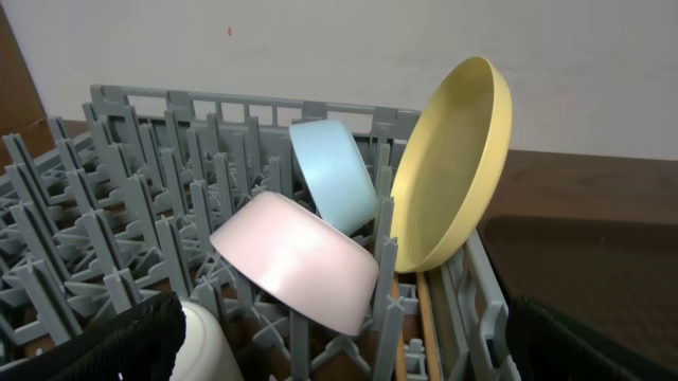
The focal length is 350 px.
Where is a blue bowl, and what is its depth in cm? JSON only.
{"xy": [334, 174], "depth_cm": 27.1}
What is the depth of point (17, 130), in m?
0.557
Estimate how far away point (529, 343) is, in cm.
8.5
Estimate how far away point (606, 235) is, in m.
0.404
